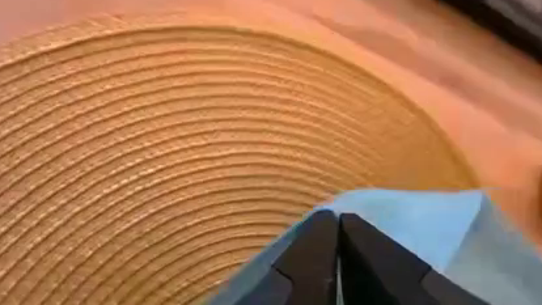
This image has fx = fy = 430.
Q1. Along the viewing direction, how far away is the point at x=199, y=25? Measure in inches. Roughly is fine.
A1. 7

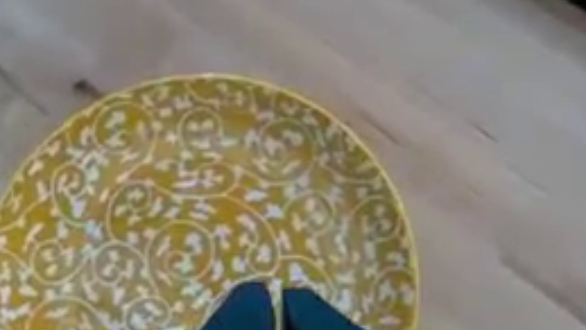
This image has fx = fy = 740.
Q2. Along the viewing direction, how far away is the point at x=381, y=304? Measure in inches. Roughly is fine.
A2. 14

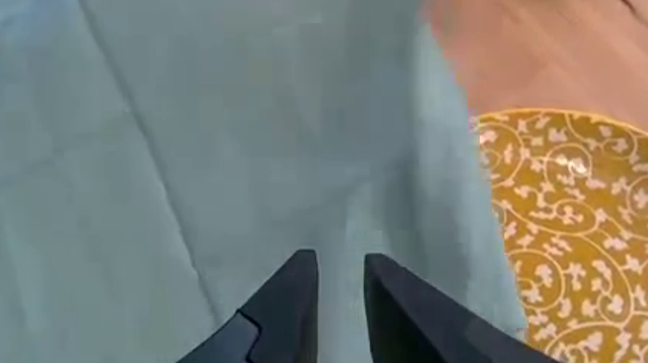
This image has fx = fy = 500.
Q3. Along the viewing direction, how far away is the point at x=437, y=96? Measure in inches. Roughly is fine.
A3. 12

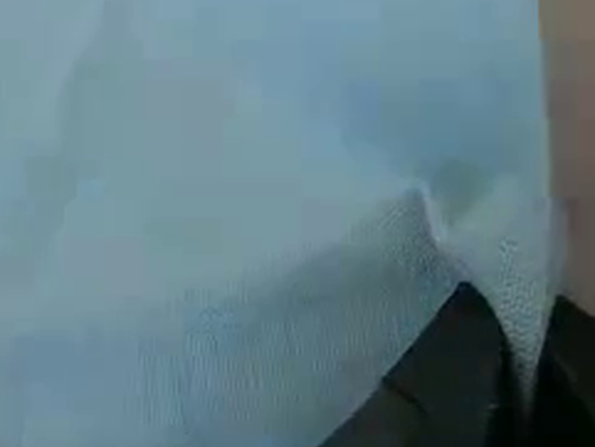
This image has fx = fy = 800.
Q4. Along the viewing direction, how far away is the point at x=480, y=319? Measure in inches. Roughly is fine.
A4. 3

